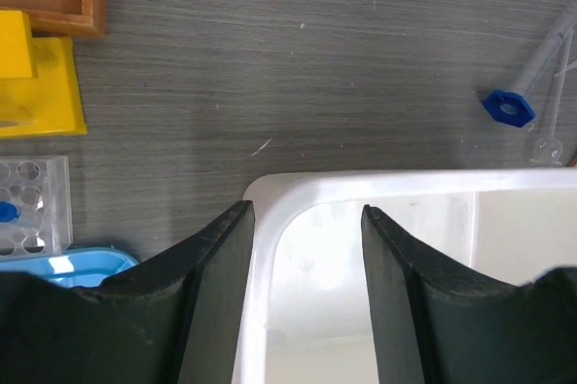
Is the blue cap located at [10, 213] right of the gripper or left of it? My answer: left.
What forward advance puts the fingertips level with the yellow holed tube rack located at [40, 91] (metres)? About 0.147 metres, forward only.
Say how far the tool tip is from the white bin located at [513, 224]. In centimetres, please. About 34.7 centimetres from the white bin located at [513, 224].
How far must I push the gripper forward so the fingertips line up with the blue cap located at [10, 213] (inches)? Roughly 1.9 inches.
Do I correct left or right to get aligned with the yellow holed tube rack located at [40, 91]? Hmm, left.
